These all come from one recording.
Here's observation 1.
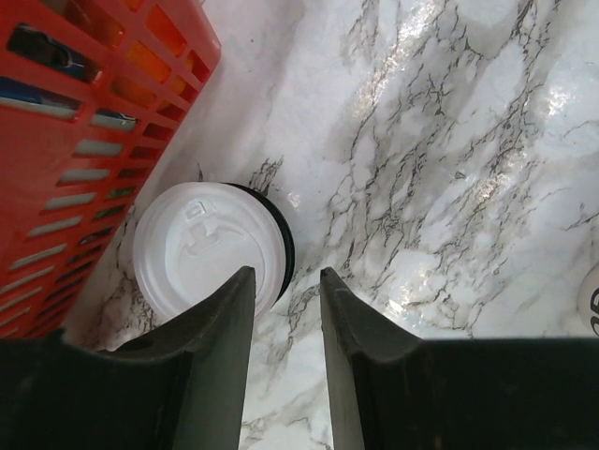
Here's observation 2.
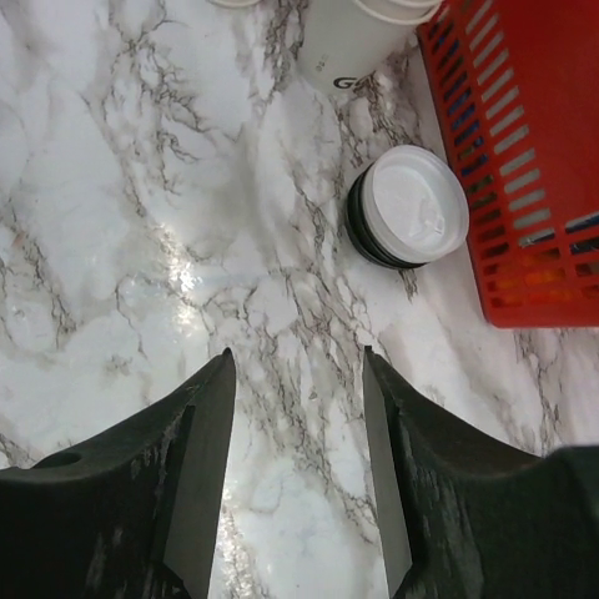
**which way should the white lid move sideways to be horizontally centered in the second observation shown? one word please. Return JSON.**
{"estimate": "left"}

